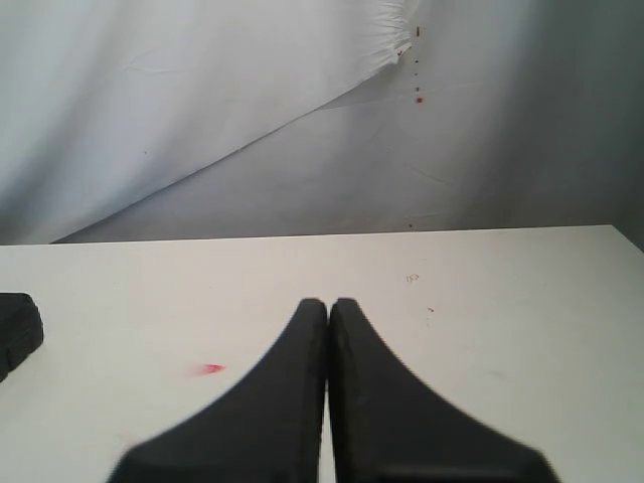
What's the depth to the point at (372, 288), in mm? Measured from the camera, the point at (372, 288) is 569 mm away.
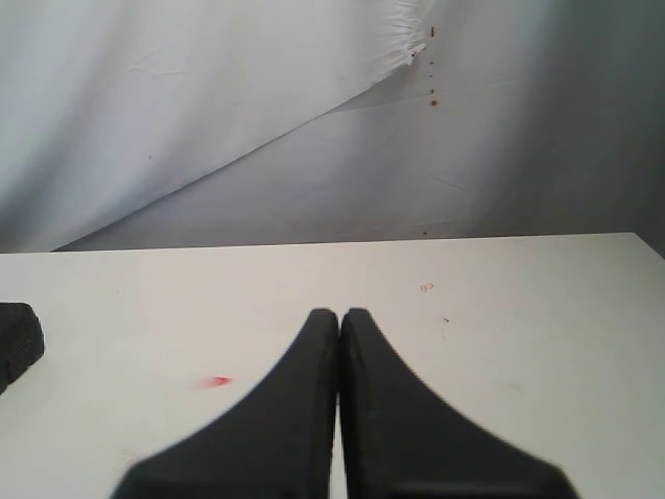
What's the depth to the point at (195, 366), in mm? Measured from the camera, the point at (195, 366) is 484 mm away.
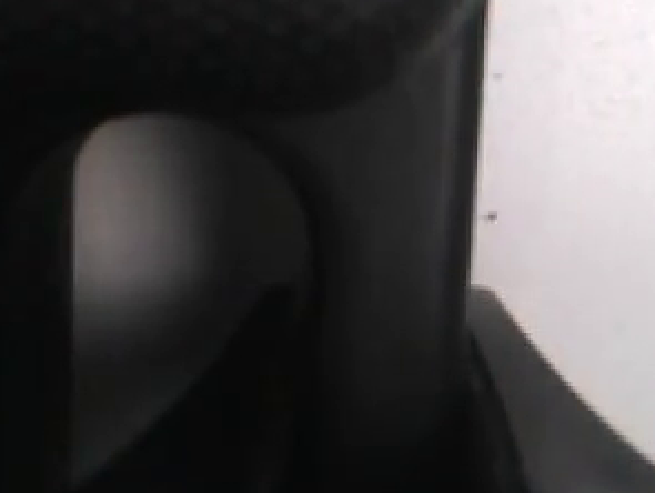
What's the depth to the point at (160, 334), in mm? Measured from the camera, the point at (160, 334) is 133 mm away.
